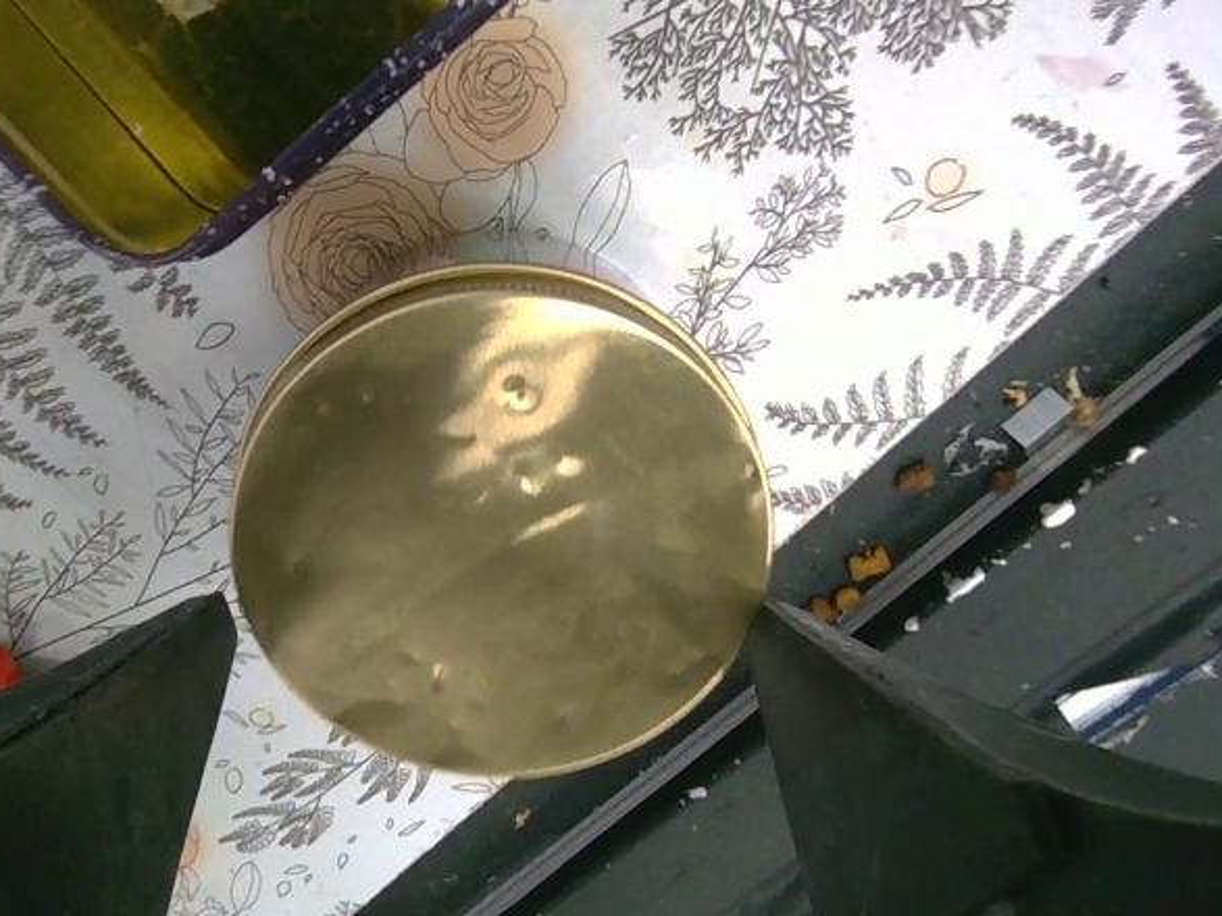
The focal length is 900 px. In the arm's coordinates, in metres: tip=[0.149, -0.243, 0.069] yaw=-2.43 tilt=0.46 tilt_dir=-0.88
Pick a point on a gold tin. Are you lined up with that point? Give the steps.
Gold tin: pixel (502, 542)
Spot straight below the gripper: (484, 621)
Error right in the picture: about 0.003 m
Error up in the picture: about 0.020 m
Picture right, in the arm's axes = (cos(yaw), sin(yaw)) = (cos(-2.43), sin(-2.43)) = (-0.757, -0.653)
Picture up, in the arm's axes = (-sin(yaw), cos(yaw)) = (0.653, -0.757)
Move = error right * picture right + error up * picture up = 0.003 * (-0.757, -0.653) + 0.020 * (0.653, -0.757) = (0.011, -0.017) m
New position = tip + move = (0.149, -0.243) + (0.011, -0.017) = (0.160, -0.260) m
Length of the move = sqrt(0.011^2 + (-0.017)^2) = 0.02025 m
Lined up (within 0.02 m)? 0.02025 >= 0.02, so no
